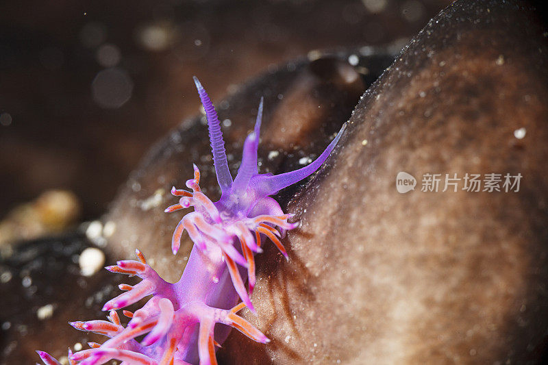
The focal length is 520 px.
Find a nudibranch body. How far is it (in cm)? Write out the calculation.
Pixel: (205, 266)
Edges: (131, 363), (342, 129)
Size in the image = √((342 - 131)² + (363 - 129)²) = 315 px
True size ≈ 1.7 cm
Depth = focal length · true size / size in the image = 520 · 1.7 / 315 = 2.8 cm
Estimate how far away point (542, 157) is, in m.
0.024
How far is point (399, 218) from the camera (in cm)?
2.5
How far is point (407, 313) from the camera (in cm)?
2.5
